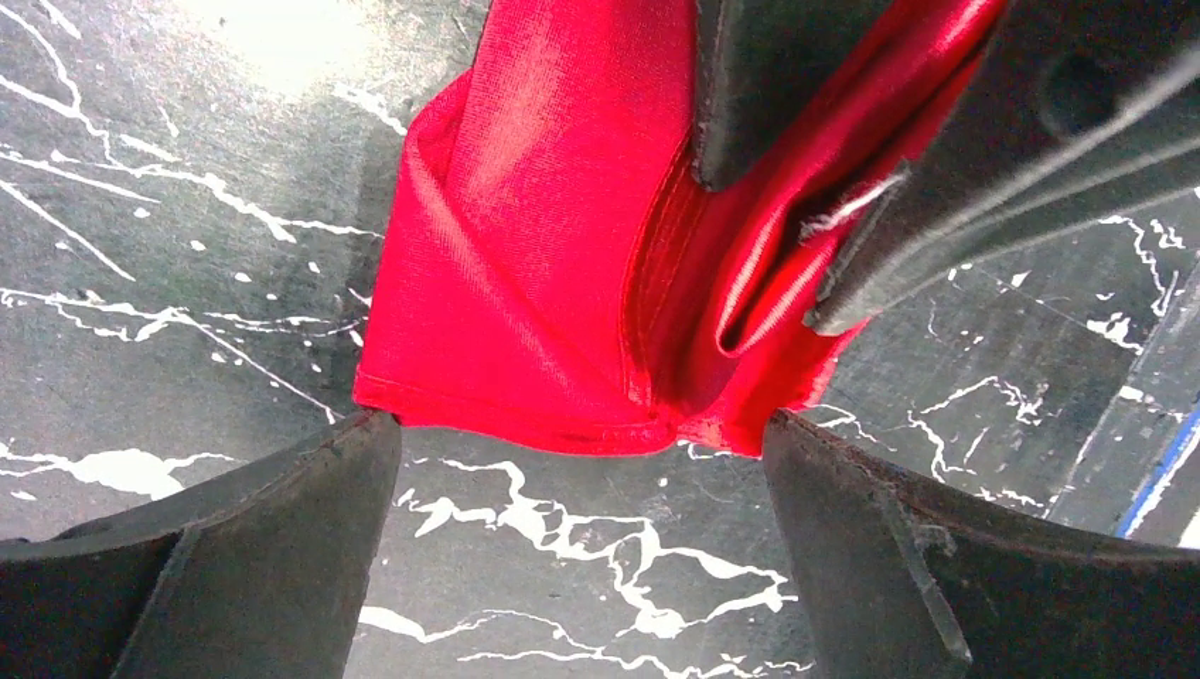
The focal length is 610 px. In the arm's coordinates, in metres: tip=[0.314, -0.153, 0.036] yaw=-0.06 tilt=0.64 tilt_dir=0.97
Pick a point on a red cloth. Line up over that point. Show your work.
Red cloth: pixel (593, 290)
Where the gripper would land: (579, 418)
Error right in the image ≈ 0.005 m
Error up in the image ≈ 0.030 m
Image right, in the arm's axes = (cos(yaw), sin(yaw)) = (cos(-0.06), sin(-0.06)) = (0.998, -0.060)
Image up, in the arm's axes = (-sin(yaw), cos(yaw)) = (0.060, 0.998)
Move = error right * image right + error up * image up = 0.005 * (0.998, -0.060) + 0.030 * (0.060, 0.998) = (0.007, 0.030) m
New position = tip + move = (0.314, -0.153) + (0.007, 0.030) = (0.321, -0.123) m
Distance to move = sqrt(0.007^2 + 0.030^2) = 0.031 m
Lined up already (within 0.02 m)? 0.031 >= 0.02, so no
